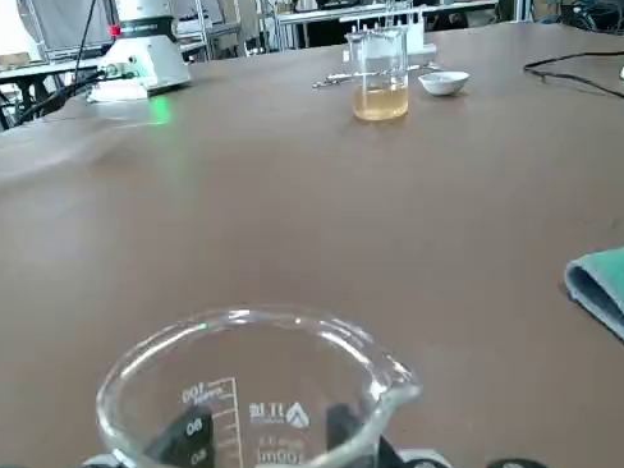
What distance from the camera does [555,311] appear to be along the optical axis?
232mm

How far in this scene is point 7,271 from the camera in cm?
33.7

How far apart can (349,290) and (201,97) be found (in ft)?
2.581

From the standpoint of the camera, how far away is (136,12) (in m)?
1.016

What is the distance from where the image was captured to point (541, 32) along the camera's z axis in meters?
1.259

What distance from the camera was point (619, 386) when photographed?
18.6cm

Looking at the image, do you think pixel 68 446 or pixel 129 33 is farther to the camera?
pixel 129 33

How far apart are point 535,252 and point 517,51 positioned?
2.893ft

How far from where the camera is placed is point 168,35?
41.81 inches

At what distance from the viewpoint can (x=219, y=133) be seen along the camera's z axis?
649 mm

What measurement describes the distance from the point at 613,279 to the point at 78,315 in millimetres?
273

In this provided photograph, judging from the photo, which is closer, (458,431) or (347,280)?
(458,431)

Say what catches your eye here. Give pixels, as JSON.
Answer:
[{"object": "graduated beaker", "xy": [255, 411]}]

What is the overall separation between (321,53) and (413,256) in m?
1.278

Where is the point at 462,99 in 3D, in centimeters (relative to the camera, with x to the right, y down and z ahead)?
(20.3, -18.2, 67.4)

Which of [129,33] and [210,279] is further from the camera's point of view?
[129,33]

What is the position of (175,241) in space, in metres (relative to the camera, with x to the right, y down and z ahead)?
(-0.098, 0.005, 0.353)

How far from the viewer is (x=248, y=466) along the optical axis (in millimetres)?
160
